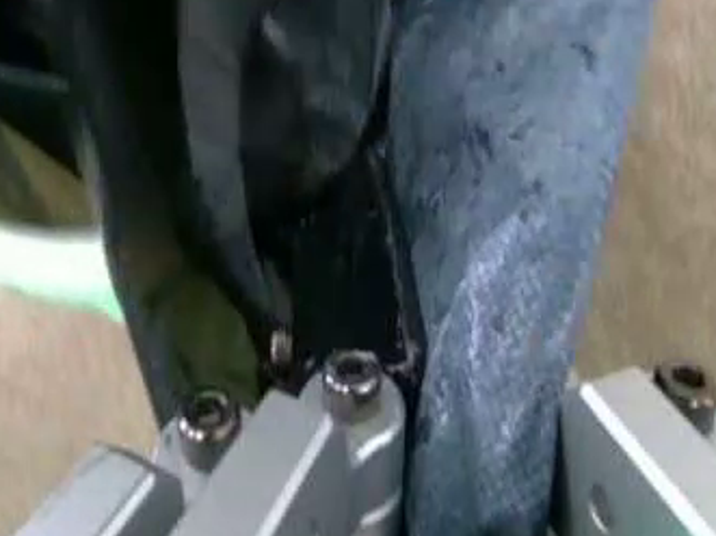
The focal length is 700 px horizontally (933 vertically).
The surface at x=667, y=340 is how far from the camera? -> Somewhere near 38.6 centimeters.
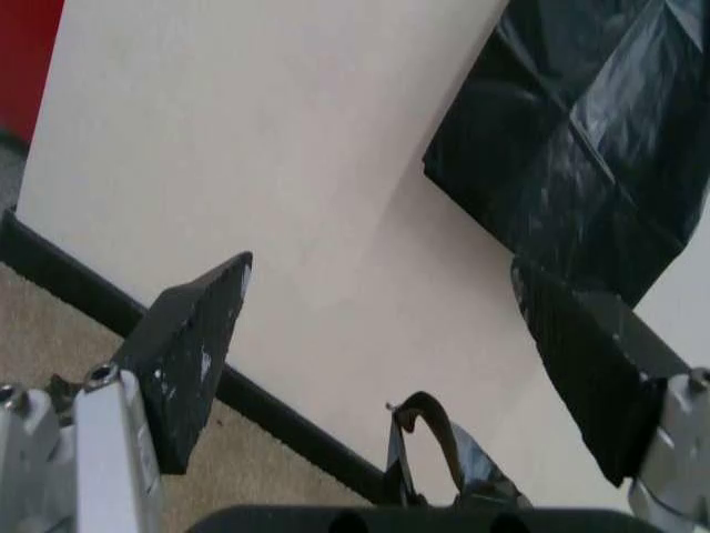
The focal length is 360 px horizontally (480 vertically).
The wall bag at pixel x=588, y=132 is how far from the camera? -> Somewhere near 38.4 centimeters.
